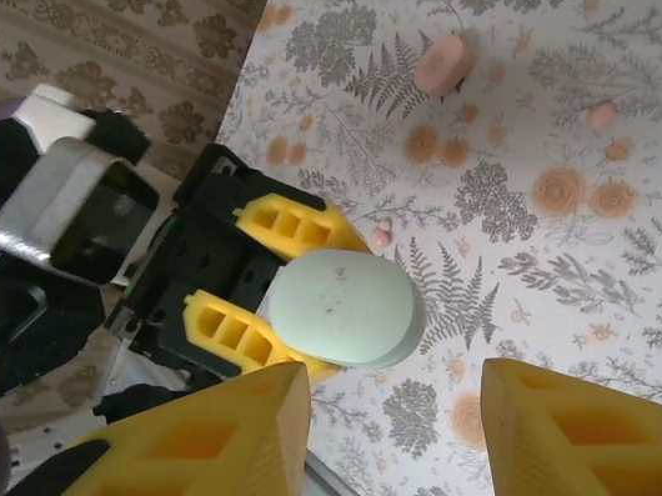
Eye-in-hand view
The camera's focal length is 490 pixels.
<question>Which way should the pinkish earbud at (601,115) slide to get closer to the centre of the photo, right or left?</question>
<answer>left</answer>
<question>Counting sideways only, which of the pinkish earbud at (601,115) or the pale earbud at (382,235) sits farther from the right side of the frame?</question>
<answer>the pale earbud</answer>
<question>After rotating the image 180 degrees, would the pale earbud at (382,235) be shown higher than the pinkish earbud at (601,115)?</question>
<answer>yes</answer>
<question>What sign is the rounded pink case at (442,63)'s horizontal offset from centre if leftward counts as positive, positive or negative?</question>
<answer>negative</answer>
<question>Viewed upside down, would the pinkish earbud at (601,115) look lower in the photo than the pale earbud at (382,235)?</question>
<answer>yes</answer>
